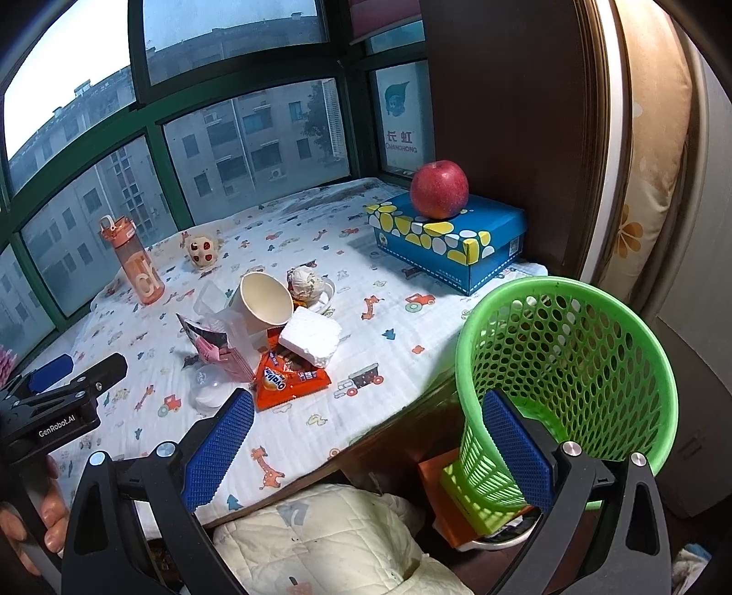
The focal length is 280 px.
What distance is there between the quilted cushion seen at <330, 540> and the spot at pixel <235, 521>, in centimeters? 11.7 centimetres
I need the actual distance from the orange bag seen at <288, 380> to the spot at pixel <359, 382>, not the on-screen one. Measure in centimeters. 7.6 centimetres
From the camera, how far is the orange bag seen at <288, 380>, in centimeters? 28.7 centimetres
